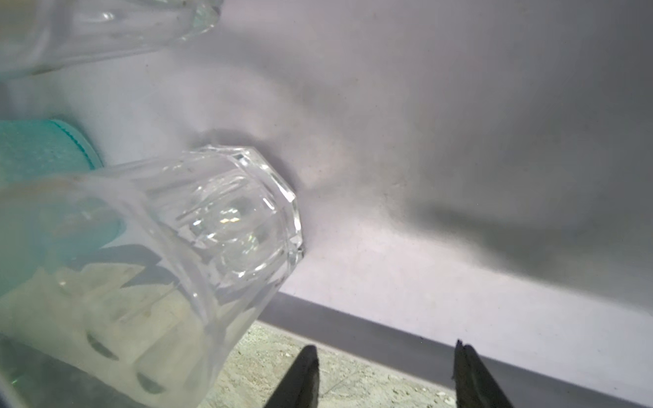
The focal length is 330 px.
What distance separates point column 190, row 97 from the camera?
about 5.7 inches
What distance separates point column 469, row 375 from the camera?
about 3.1 inches
What distance separates the flat lavender plastic tray at column 565, row 60 from the camera?
about 3.0 inches
What distance separates point column 241, row 67 from the camera?
about 5.0 inches
What distance separates point column 363, row 170 from the camera?
about 4.7 inches
